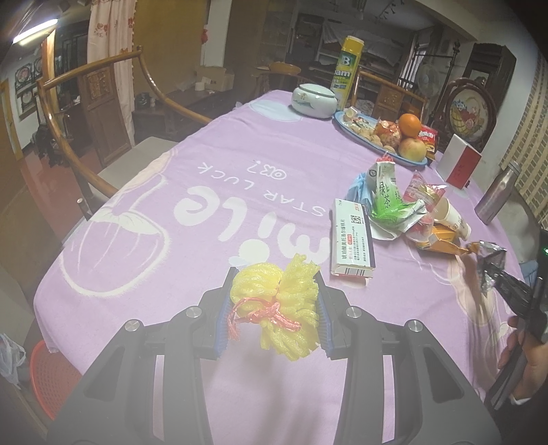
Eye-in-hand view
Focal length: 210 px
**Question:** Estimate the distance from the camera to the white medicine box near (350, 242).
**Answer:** 21.9 cm

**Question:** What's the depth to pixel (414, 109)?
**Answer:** 216.3 cm

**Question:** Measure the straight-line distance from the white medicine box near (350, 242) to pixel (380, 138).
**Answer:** 43.3 cm

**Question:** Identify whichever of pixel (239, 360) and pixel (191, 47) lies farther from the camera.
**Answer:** pixel (191, 47)

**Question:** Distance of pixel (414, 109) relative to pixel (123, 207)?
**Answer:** 325.4 cm

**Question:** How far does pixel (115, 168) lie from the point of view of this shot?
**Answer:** 66.5 cm

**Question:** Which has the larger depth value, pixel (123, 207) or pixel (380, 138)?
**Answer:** pixel (380, 138)

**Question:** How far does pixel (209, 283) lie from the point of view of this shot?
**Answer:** 18.4 cm

